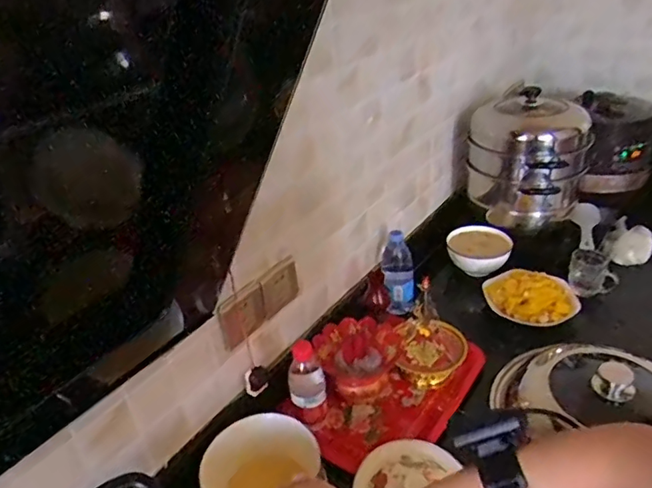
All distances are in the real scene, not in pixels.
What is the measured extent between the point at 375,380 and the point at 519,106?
0.799 metres

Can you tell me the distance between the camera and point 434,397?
39.74 inches

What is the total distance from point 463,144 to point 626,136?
52.1 centimetres

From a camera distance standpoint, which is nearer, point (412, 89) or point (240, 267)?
point (240, 267)

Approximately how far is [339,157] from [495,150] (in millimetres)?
468

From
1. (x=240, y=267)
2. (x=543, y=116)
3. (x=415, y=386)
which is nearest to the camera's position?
(x=240, y=267)

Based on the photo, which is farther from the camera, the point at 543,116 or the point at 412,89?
the point at 543,116

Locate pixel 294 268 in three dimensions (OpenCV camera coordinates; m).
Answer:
(-0.056, 0.043, 0.923)

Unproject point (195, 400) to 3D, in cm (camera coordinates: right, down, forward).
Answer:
(-20.1, 24.0, 80.6)

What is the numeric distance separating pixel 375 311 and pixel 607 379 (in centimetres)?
41.4

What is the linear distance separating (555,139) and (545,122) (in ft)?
0.292

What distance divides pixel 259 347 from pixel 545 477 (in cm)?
54.7

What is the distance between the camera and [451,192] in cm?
143.7

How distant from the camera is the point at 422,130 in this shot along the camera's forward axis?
120.1cm

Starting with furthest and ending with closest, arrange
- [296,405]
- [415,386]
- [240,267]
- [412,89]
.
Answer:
1. [412,89]
2. [415,386]
3. [296,405]
4. [240,267]

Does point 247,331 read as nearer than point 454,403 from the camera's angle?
Yes

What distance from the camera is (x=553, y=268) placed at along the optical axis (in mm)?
1460

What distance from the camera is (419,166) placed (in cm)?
125.9

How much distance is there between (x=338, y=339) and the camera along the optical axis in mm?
955

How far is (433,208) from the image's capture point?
142.9 centimetres

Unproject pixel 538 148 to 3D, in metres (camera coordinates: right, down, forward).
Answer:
(0.499, -0.224, 1.231)

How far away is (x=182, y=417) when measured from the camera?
795 millimetres

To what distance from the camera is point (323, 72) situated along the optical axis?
2.861 ft
